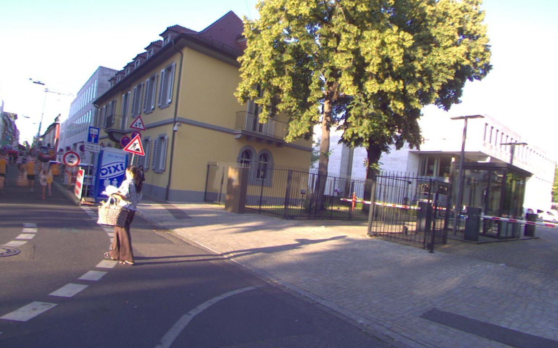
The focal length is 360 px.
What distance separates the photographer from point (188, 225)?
1138 centimetres

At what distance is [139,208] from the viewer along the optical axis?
5766 mm

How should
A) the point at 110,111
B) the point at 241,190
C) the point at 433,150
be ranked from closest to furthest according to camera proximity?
the point at 241,190
the point at 110,111
the point at 433,150

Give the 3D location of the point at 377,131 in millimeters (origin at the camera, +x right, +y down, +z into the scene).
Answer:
(5285, -2179, 19423)

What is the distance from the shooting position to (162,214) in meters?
12.9

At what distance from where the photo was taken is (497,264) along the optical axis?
30.2 ft

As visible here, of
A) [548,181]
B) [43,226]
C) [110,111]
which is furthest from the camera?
[548,181]

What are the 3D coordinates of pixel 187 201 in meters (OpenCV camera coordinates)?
(-4.79, 1.37, 18.39)

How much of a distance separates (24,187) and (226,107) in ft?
37.4

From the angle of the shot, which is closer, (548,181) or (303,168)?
(303,168)

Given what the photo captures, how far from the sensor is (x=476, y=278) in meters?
7.40

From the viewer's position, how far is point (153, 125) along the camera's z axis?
21159 mm

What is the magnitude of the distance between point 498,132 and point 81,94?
61.3 metres

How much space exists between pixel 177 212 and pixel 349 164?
175 ft

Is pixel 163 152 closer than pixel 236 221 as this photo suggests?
No

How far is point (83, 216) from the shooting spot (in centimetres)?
1036

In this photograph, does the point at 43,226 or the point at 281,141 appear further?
the point at 281,141

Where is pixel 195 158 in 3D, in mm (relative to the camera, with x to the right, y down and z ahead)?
(-4429, -799, 18617)

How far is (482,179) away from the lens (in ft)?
140

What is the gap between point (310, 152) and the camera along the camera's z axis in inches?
1002

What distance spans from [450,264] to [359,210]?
16822mm

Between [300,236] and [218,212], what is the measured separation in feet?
18.7

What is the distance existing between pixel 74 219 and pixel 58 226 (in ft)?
5.46
